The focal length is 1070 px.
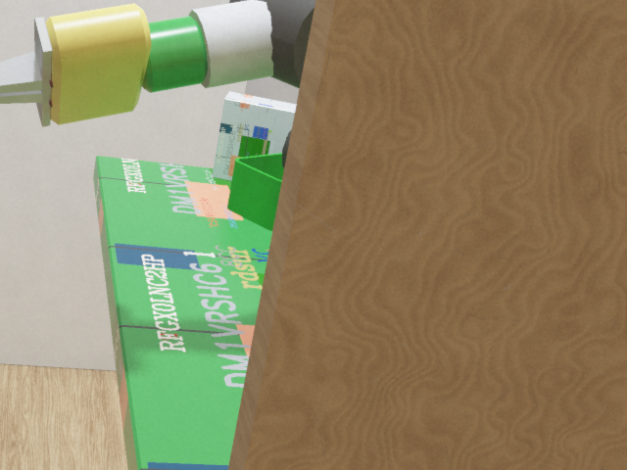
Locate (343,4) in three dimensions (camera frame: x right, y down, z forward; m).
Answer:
(0.008, -0.062, 0.286)

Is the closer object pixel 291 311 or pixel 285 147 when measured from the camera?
pixel 291 311

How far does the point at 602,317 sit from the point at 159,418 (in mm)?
407

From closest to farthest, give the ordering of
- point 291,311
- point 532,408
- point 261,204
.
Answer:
point 291,311, point 532,408, point 261,204

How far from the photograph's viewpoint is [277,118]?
1.166 metres

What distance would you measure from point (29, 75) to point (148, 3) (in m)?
1.597

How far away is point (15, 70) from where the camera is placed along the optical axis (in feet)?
2.198

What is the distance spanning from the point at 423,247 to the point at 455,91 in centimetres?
4.8

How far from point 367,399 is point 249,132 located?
2.817 feet

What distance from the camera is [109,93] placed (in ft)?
2.316

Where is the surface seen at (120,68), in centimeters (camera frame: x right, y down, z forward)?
(-12.2, -10.5, 67.0)

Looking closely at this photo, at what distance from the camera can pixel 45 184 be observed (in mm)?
2305

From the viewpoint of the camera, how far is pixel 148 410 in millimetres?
696

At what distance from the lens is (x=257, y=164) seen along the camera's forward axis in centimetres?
111.6

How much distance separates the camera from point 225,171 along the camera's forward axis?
1.189 m

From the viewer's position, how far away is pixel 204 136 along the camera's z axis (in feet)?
7.698

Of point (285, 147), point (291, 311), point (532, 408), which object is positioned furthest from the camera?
point (285, 147)

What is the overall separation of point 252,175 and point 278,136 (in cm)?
11.5

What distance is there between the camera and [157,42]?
2.270ft

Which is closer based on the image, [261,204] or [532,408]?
[532,408]

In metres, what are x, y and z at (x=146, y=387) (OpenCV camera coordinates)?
(-0.114, 0.104, 0.725)

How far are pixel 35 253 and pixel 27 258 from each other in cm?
2.2
